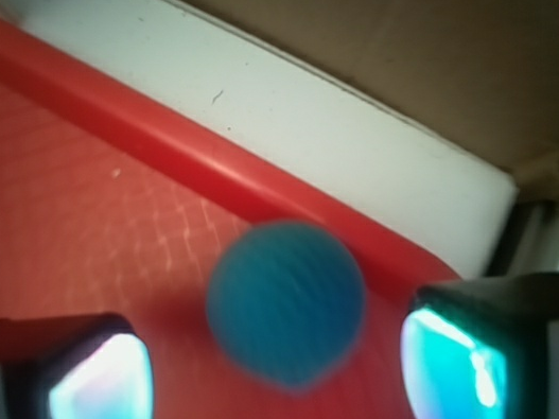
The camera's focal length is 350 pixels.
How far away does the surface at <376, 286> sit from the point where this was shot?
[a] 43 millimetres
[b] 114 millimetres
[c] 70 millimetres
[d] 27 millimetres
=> [b] 114 millimetres
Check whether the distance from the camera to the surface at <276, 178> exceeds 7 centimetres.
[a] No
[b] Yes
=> [b] Yes
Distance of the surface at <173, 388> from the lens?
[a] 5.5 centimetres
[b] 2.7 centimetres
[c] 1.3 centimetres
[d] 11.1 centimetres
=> [d] 11.1 centimetres
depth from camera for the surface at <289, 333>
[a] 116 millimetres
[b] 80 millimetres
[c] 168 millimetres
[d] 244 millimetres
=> [b] 80 millimetres
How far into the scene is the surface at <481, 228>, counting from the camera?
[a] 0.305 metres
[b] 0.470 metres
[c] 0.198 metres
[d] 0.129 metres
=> [d] 0.129 metres
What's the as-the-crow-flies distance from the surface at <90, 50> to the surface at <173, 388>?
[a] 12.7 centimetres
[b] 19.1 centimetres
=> [a] 12.7 centimetres
